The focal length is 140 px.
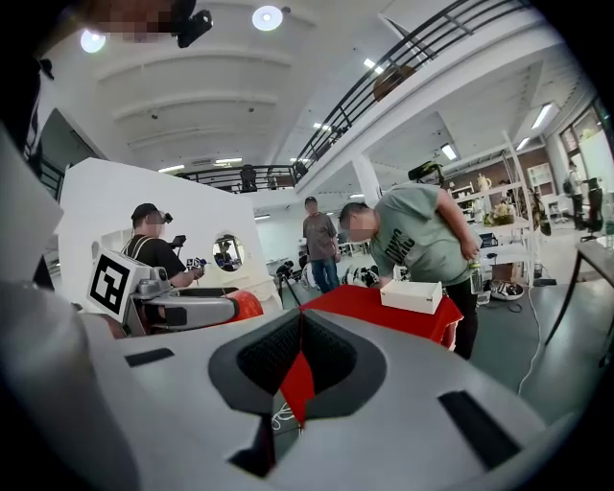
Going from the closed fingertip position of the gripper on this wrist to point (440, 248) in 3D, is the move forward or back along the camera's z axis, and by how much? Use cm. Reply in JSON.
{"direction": "forward", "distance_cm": 47.7}

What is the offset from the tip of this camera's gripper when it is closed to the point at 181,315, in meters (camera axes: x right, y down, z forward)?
(-0.128, 0.026, 0.011)

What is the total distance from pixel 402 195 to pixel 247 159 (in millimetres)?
6908

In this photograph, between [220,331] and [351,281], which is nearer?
[220,331]

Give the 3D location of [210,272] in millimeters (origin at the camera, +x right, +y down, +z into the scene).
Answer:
(-1283, 409, 1703)

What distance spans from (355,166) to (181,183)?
2.816 m

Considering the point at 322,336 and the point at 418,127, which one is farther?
the point at 418,127

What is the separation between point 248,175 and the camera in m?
3.871

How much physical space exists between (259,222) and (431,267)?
4.547 metres

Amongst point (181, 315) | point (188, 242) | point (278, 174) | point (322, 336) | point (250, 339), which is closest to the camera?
point (250, 339)

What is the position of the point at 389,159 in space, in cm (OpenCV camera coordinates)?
(196.0, -195.2, 288.2)

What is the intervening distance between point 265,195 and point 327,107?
140.80 inches

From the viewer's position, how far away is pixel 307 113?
382.7 centimetres

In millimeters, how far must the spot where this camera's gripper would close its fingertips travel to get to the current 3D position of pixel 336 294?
874

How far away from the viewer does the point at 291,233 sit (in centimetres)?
482.3

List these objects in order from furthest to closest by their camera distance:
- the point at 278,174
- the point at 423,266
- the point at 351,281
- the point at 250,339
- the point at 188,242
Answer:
the point at 278,174 > the point at 351,281 > the point at 188,242 > the point at 423,266 > the point at 250,339

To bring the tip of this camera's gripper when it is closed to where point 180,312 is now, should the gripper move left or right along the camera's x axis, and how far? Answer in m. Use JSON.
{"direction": "left", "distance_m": 0.129}

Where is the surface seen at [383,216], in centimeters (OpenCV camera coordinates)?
(44.4, -15.1, 78.2)

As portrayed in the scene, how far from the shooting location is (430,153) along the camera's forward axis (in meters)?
2.651

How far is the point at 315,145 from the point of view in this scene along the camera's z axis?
10.732 ft

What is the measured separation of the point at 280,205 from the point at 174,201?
2824 millimetres

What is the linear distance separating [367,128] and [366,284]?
2.504 meters

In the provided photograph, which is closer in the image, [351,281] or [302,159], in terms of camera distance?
[351,281]

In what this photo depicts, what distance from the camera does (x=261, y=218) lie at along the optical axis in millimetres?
4549

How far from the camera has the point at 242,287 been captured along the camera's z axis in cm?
177.9

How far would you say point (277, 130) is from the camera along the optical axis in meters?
4.309

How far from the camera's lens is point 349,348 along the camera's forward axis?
0.065 metres
